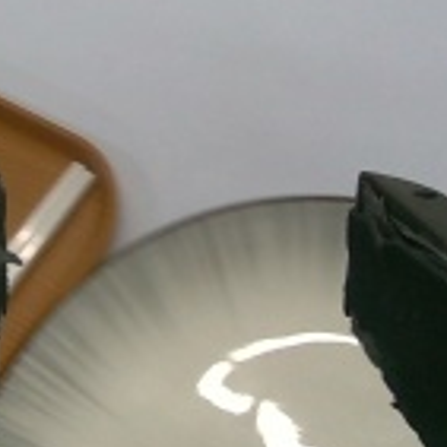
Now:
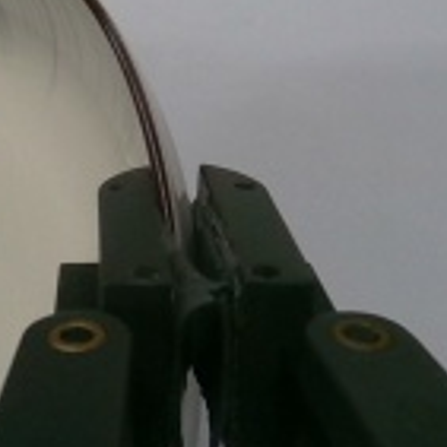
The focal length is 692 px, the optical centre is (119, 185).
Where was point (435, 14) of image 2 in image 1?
out of view
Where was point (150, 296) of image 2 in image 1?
on the gripper
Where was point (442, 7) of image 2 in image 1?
out of view
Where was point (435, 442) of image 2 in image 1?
on the gripper
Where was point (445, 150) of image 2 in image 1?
out of view
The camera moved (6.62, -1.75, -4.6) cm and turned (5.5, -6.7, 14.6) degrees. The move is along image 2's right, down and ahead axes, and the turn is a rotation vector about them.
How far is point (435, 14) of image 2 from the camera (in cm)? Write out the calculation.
Match in image 1: out of view, so can't triangulate
Depth by eye ≈ 28.2 cm
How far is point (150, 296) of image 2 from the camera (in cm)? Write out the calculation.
Match in image 1: it moves with the camera, so can't triangulate
Depth by eye ≈ 7.7 cm
